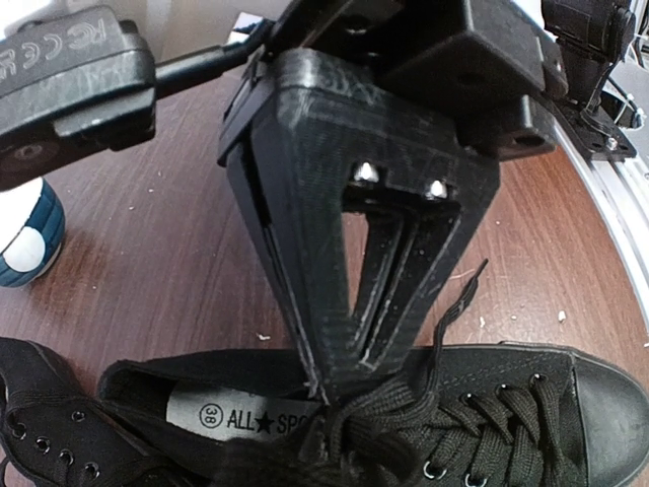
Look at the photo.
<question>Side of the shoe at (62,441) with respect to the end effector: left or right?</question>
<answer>left</answer>
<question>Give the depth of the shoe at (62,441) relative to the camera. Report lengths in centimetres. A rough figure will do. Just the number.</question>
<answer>12</answer>
